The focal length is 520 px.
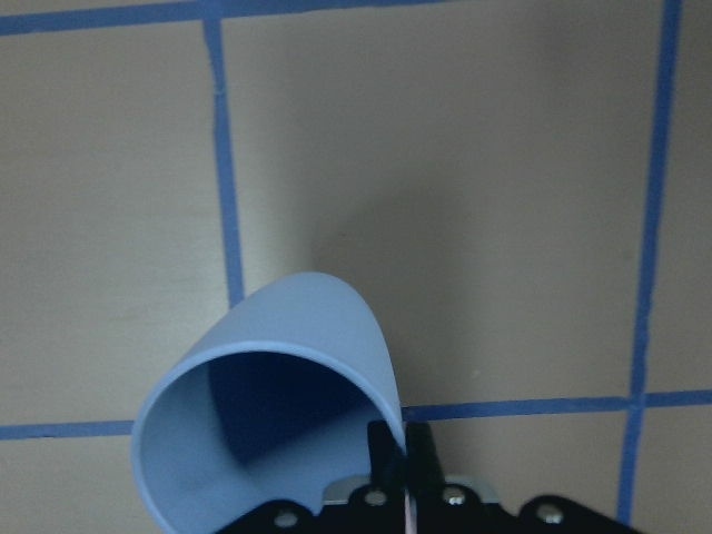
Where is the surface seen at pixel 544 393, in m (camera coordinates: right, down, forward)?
(0.109, 0.073, 0.304)

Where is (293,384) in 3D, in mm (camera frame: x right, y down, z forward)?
(-30, 53, 235)

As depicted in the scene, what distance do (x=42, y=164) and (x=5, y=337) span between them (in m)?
0.106

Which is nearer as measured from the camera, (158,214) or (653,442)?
(158,214)

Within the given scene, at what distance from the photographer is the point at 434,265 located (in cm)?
28.8

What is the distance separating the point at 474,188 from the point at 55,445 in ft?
0.963

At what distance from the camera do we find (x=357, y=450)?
0.196 meters

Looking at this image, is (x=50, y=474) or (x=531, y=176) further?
(x=50, y=474)

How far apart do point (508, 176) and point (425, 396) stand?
0.443ft

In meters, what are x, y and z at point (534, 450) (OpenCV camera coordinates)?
(0.106, 0.109, 0.312)

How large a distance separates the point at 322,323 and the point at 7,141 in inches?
8.87

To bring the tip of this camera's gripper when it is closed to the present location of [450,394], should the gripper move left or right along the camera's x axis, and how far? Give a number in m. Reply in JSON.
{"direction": "right", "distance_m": 0.041}

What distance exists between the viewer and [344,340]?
0.159 meters

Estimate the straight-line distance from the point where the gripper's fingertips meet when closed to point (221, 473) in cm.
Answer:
6.3

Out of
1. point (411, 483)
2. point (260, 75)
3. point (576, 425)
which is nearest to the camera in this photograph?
point (411, 483)

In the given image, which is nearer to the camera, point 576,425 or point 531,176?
point 531,176

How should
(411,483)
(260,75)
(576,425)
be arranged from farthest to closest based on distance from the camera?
(576,425) → (260,75) → (411,483)

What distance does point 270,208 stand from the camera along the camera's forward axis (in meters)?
0.282

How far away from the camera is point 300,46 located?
263mm

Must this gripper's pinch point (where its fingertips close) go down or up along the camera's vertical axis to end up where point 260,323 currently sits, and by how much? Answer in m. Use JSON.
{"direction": "up", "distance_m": 0.041}

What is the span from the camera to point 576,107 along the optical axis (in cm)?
26.8

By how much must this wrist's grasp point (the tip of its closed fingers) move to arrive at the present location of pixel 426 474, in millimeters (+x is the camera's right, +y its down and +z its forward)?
(4, -7, -34)

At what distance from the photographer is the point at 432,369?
30.2 cm

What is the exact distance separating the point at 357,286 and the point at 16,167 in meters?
0.196

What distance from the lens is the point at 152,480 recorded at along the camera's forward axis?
14.7 centimetres

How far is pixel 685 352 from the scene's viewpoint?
29.7cm

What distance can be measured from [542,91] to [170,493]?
24.6cm
